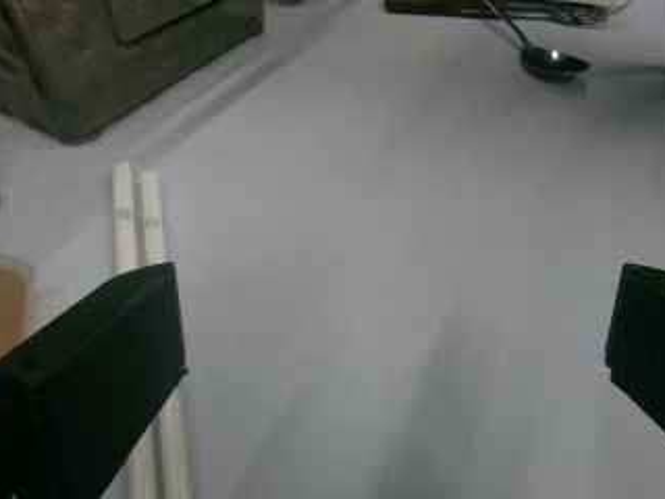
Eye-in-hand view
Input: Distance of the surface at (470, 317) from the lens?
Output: 16.4 centimetres
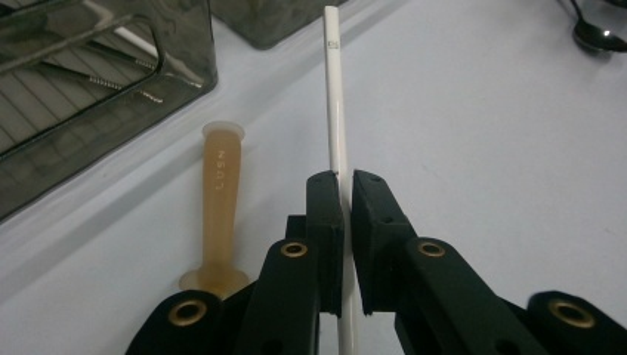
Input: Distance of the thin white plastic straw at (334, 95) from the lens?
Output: 12.6 centimetres
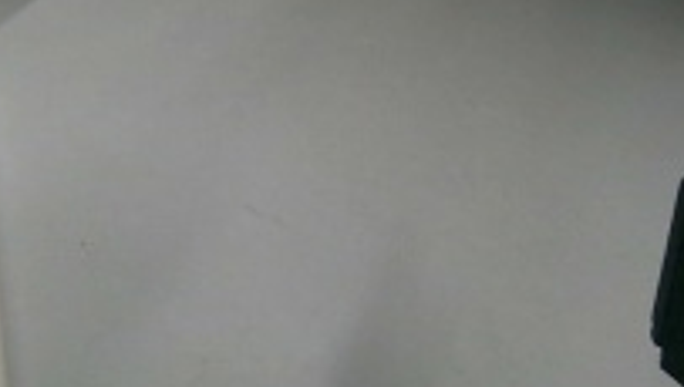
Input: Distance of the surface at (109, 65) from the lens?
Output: 20.5 centimetres
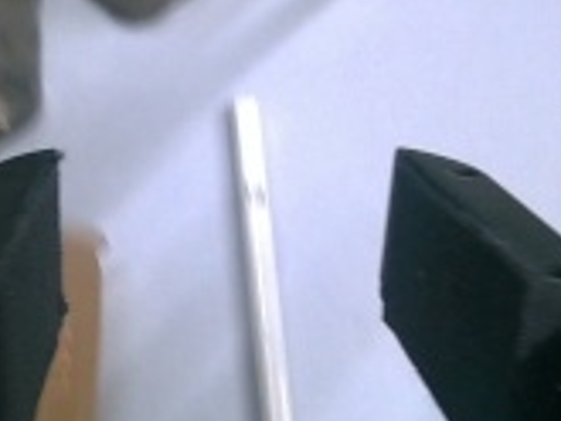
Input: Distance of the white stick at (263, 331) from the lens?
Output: 17.7 centimetres
